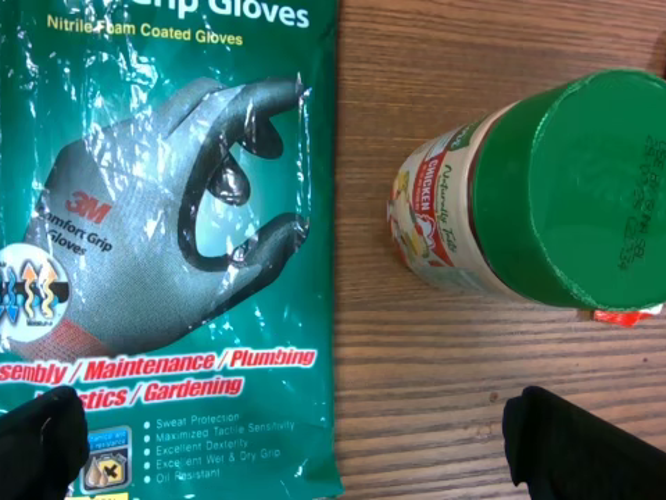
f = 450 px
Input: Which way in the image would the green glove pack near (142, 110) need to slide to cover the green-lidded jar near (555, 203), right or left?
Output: right
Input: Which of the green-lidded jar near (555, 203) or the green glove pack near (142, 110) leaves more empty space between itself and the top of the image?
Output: the green-lidded jar
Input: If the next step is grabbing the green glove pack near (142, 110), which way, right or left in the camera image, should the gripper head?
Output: left
